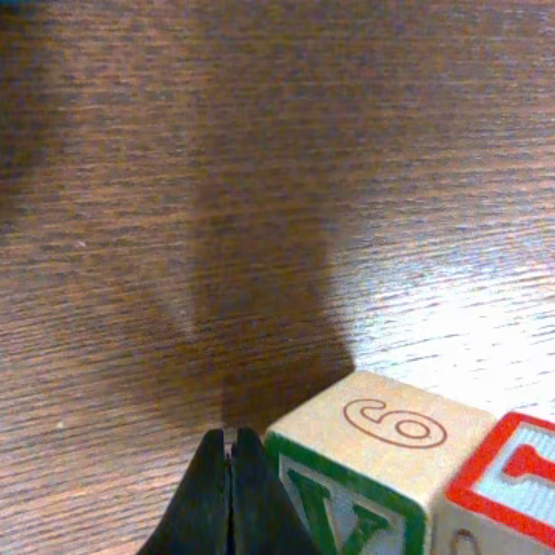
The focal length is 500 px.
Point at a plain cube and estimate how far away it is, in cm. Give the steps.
Location: (370, 446)
Endpoints: (282, 419), (436, 498)
Size in the image = √((436 - 282)² + (498 - 419)²) = 173 px
Actual size ≈ 2.7 cm
Depth = focal length · actual size / size in the image = 500 · 2.7 / 173 = 7.8 cm
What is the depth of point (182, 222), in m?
0.09
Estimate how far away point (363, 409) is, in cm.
9.0
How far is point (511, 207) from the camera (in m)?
0.11
